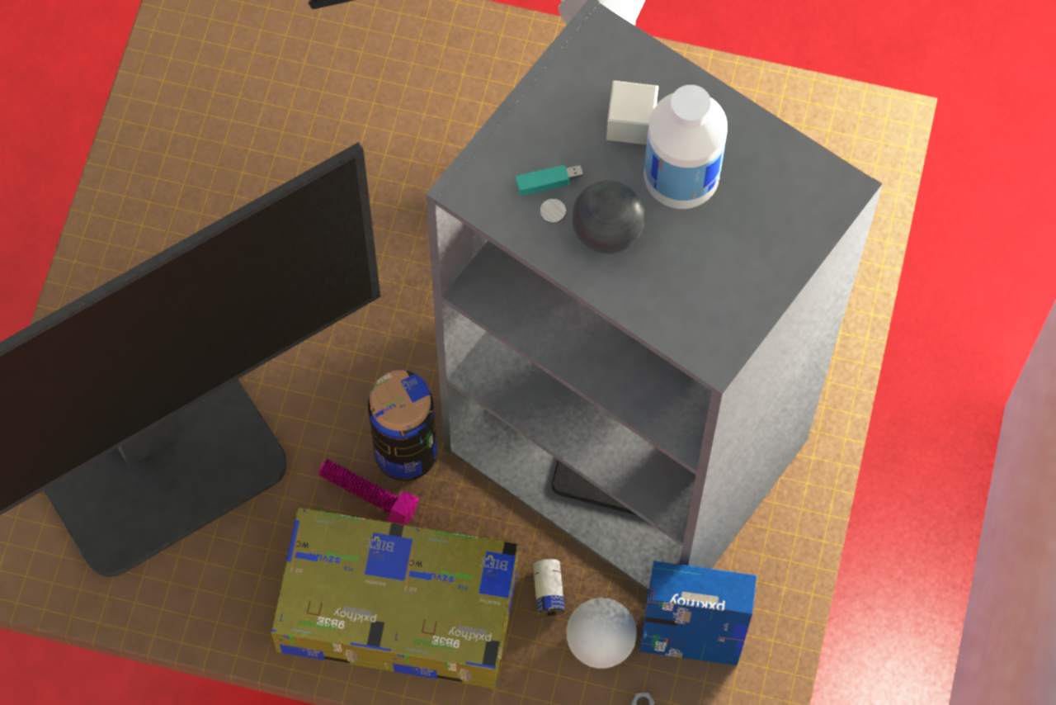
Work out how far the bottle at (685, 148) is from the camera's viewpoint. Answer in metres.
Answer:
1.99 metres
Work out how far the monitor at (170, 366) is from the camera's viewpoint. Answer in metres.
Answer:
2.43 metres
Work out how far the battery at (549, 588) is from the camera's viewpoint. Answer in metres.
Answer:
2.54 metres
